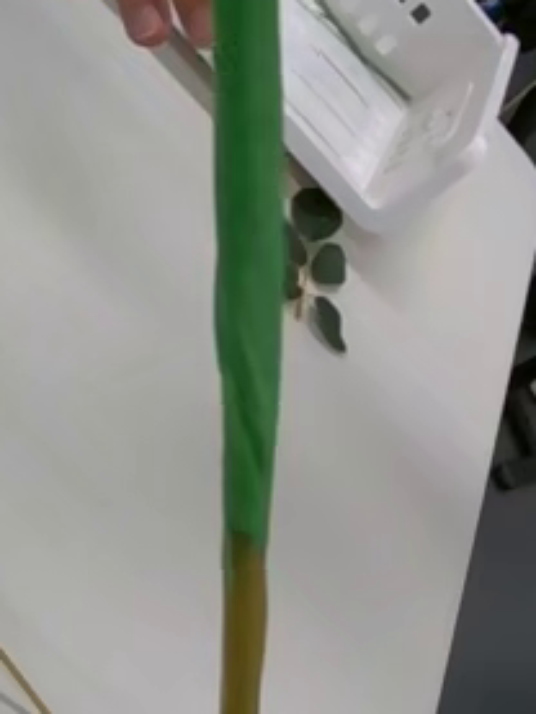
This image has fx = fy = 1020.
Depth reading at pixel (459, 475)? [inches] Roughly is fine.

30 inches.

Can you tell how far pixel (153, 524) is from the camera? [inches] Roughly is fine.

21 inches.

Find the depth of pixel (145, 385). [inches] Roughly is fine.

23 inches.

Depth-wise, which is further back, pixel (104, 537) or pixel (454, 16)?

Pixel (454, 16).

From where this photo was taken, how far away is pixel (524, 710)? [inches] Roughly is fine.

79 inches.

